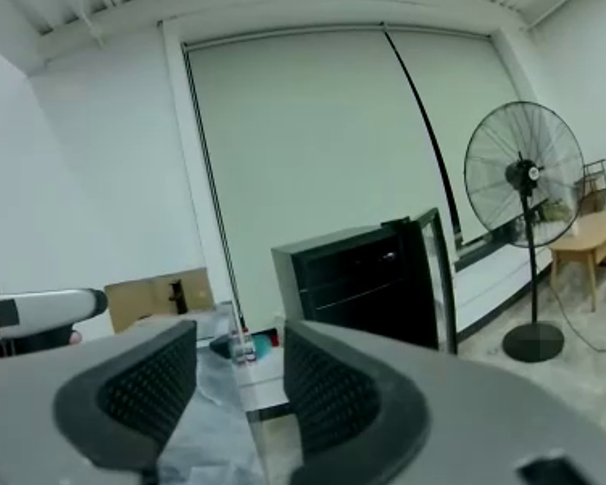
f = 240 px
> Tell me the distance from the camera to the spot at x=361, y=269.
93.8 centimeters
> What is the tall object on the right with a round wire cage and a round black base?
It is a standing pedestal fan.
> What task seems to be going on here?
The task isn't clear from this photo, but the open gripper is facing a black box-shaped appliance with its door open.
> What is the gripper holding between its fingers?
The gripper isn't holding anything; its fingers are open with a gap between them.
